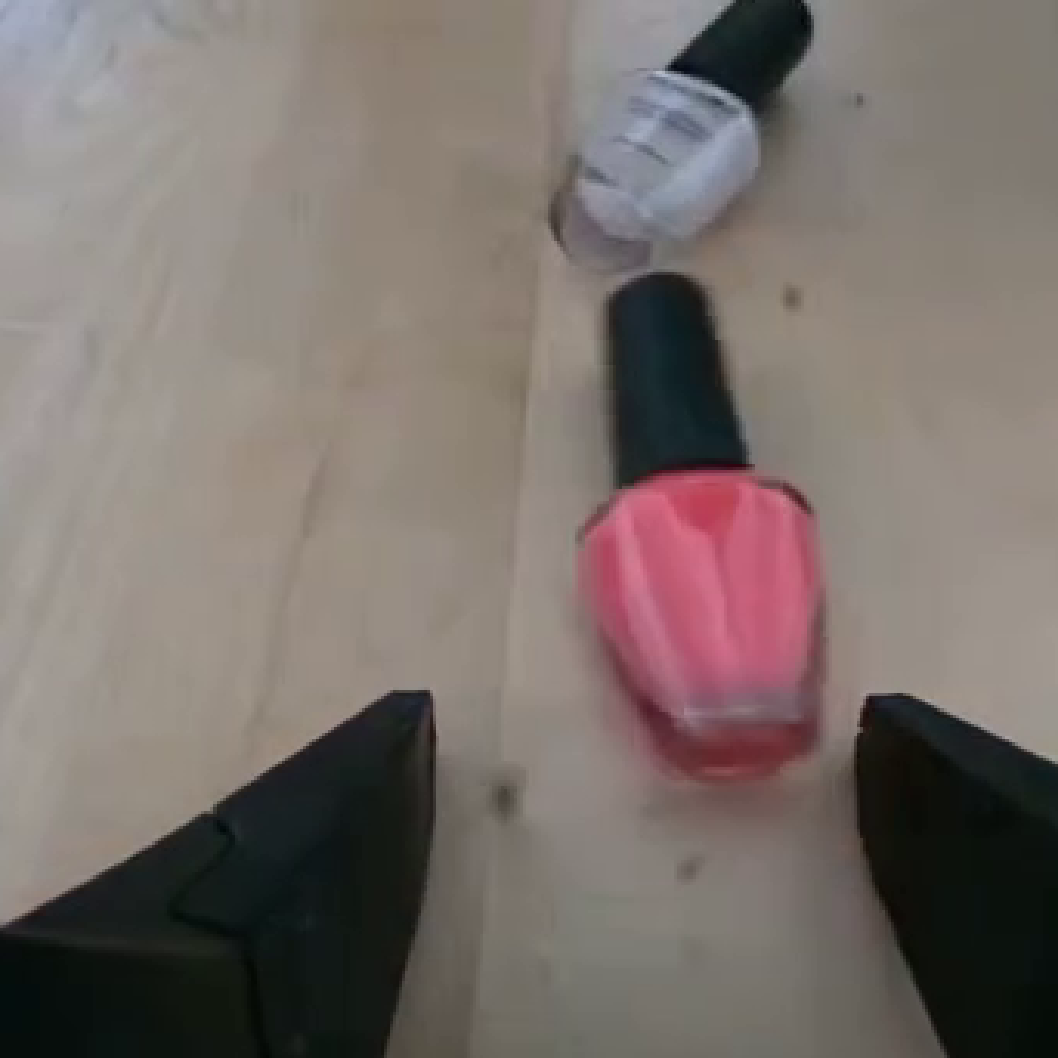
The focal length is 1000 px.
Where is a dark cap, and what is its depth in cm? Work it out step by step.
Location: (675, 425)
Endpoints: (610, 384), (721, 367)
Span in the image = sqrt((721 - 610)^2 + (384 - 367)^2) = 112 px
Actual span ≈ 1.3 cm
Depth = focal length * actual span / span in the image = 1000 * 1.3 / 112 = 11.6 cm
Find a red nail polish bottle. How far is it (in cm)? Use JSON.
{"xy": [703, 576], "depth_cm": 9.7}
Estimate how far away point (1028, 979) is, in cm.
7.3
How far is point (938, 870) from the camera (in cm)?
8.6
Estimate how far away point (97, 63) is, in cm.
17.8
